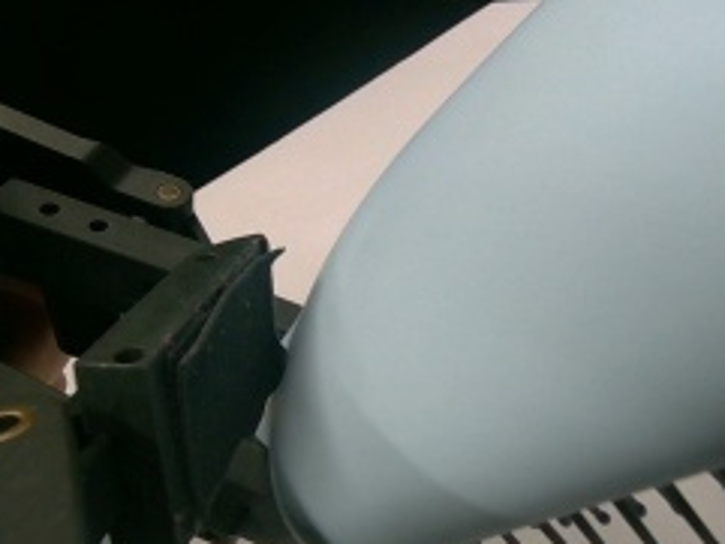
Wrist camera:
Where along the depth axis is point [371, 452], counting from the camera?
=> 0.080 m
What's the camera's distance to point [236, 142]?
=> 1.059 m
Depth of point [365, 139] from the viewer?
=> 0.460 m
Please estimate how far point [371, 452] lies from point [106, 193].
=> 0.096 m
